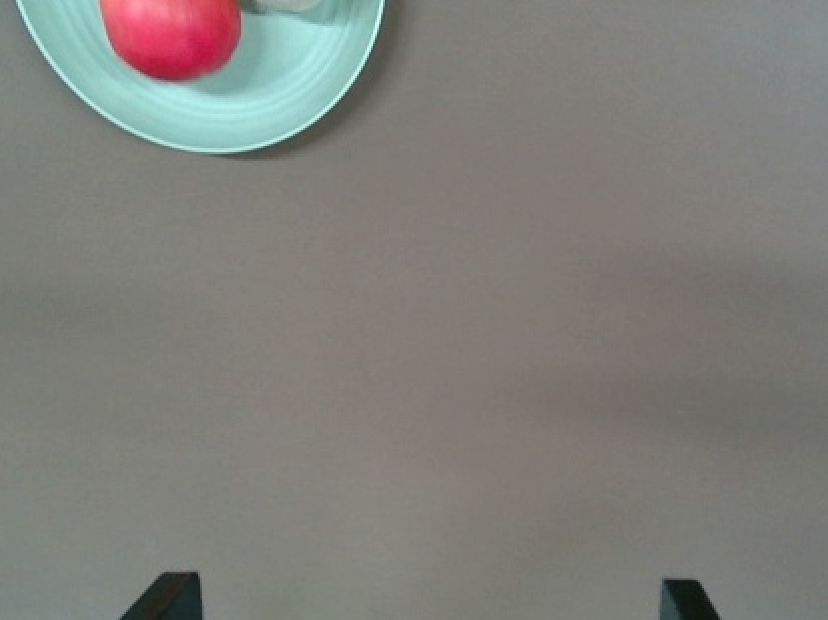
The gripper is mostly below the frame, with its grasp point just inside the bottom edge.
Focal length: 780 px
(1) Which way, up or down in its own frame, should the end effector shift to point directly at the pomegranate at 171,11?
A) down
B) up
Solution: B
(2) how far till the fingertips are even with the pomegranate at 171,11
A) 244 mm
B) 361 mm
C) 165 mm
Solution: A
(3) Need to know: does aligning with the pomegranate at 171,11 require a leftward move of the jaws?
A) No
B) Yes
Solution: B
